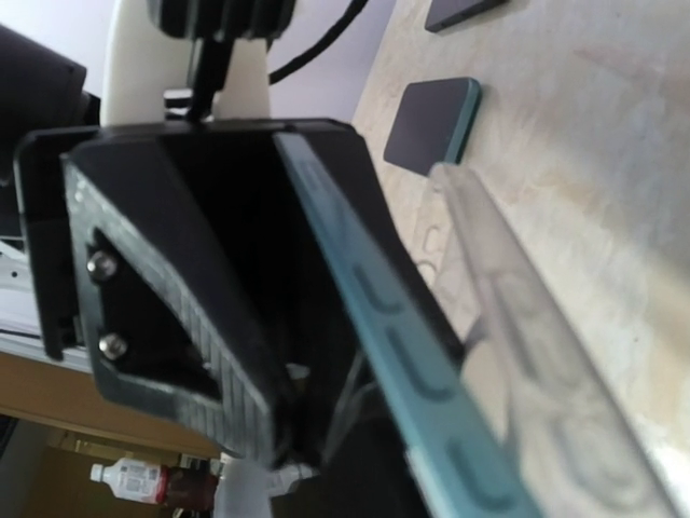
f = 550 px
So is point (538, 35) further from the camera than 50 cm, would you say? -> no
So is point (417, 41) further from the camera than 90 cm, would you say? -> no
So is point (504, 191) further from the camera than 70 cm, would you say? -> no
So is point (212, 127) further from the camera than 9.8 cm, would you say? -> yes
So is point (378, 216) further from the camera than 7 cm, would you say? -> yes
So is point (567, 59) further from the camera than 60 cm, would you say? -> no
